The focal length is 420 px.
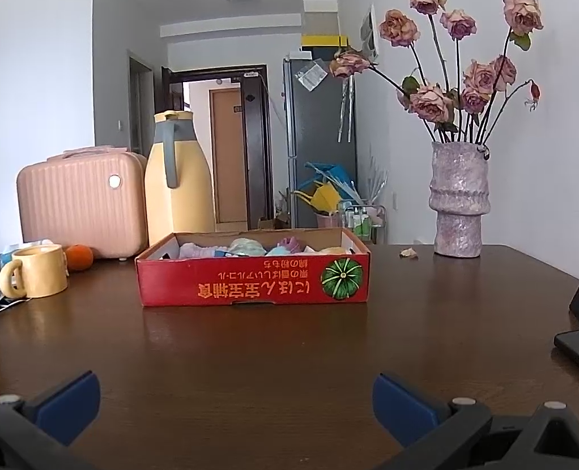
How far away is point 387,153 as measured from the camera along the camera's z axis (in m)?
2.371

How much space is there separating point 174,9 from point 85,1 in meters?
1.486

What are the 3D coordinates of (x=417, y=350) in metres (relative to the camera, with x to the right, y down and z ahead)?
(0.141, 0.122, 0.432)

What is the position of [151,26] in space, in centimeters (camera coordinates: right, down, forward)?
(-145.9, -236.7, 413.3)

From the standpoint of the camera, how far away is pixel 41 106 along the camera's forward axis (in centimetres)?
277.7

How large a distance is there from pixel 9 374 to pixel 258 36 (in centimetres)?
506.1

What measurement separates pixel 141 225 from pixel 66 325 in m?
0.383

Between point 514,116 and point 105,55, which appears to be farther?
point 105,55

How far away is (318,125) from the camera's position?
3369 mm

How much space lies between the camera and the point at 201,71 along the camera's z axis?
4.797 m

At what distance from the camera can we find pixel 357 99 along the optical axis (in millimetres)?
3227

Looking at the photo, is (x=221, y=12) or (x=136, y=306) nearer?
(x=136, y=306)

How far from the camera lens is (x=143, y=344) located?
1.490 ft

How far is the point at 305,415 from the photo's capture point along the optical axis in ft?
1.044

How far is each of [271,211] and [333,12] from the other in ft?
8.115

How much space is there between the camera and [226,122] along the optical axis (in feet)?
17.364

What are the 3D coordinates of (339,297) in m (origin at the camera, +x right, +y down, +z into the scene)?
(0.070, 0.086, 0.583)

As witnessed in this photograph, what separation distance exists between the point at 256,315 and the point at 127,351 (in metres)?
0.177

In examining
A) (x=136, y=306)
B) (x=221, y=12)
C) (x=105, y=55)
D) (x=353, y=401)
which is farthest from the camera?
(x=221, y=12)

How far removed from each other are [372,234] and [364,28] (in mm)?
1346

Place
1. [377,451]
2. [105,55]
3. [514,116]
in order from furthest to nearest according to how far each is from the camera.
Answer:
1. [105,55]
2. [514,116]
3. [377,451]

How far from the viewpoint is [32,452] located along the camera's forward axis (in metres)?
0.061

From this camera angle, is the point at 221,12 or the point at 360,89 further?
the point at 221,12
